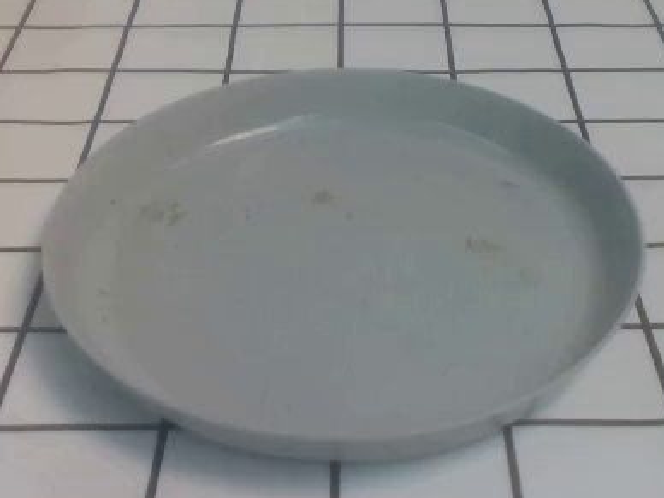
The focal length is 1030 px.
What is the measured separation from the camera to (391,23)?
0.497m

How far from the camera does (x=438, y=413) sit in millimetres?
301

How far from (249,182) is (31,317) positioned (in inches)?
3.81

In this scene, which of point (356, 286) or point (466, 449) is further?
point (356, 286)

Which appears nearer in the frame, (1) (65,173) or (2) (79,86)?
(1) (65,173)

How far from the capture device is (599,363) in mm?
319

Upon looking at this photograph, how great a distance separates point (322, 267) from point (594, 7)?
23.7 centimetres

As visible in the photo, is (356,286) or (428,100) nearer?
(356,286)

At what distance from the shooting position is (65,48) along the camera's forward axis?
0.480m

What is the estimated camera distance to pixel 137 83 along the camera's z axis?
45.6 centimetres

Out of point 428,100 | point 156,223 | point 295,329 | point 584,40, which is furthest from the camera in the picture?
point 584,40

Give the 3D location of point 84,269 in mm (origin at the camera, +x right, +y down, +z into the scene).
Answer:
(-81, 7, 347)

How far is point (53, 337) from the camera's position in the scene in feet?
1.093

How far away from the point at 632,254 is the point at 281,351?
0.389 feet

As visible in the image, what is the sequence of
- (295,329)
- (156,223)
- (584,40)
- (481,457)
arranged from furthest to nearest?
(584,40) > (156,223) > (295,329) > (481,457)

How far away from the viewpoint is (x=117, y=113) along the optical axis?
436mm

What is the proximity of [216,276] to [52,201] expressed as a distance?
0.080m

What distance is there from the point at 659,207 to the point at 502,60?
0.395 ft

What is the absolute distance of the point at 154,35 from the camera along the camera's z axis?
0.490 meters

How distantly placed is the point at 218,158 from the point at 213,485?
0.515 feet

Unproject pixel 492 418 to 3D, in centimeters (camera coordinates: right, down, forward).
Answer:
(4.4, 4.7, 28.2)

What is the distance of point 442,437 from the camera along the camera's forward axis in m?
0.279

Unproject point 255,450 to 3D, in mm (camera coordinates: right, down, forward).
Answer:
(-21, 55, 283)
